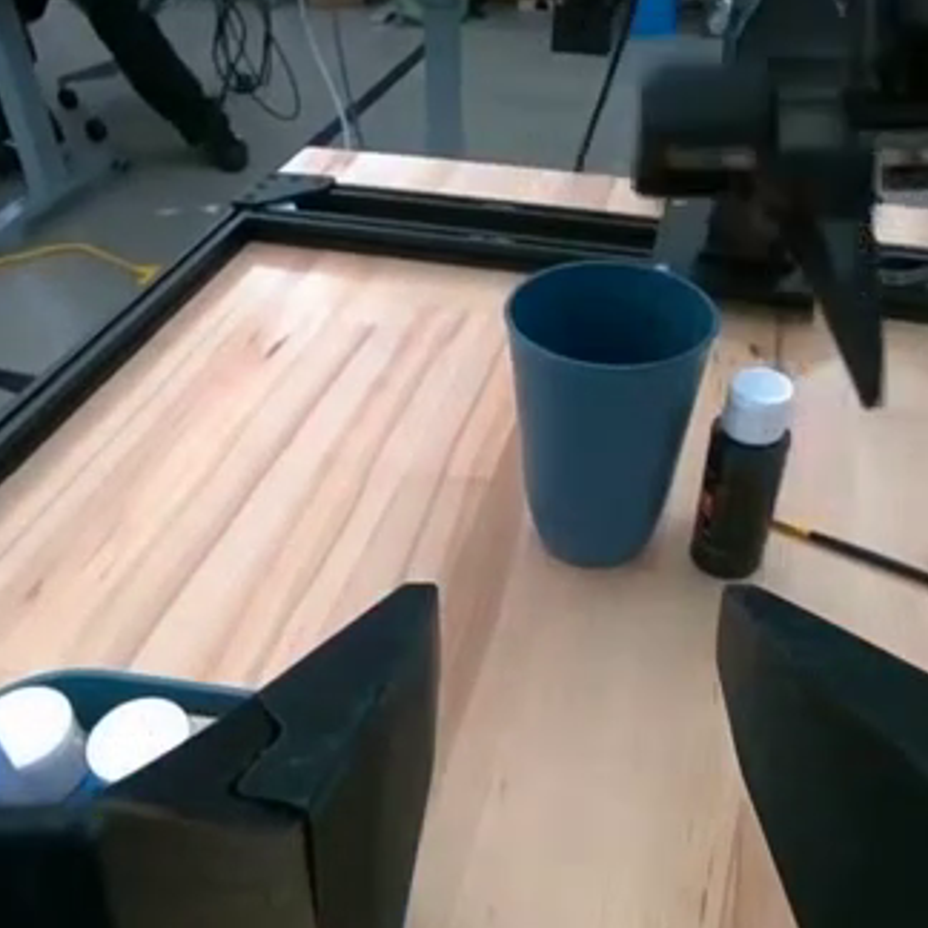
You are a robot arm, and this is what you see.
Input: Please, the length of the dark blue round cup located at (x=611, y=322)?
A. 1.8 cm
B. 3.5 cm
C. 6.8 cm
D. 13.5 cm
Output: D
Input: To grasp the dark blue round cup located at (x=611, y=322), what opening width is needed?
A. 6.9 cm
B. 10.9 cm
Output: A
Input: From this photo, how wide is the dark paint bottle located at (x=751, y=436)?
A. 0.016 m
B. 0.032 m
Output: B
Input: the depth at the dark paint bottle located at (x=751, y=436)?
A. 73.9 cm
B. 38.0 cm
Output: B
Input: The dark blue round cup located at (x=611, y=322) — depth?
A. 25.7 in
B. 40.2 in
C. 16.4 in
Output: C
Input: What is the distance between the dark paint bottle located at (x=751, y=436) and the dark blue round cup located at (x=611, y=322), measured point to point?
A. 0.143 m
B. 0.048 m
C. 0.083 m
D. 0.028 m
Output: C
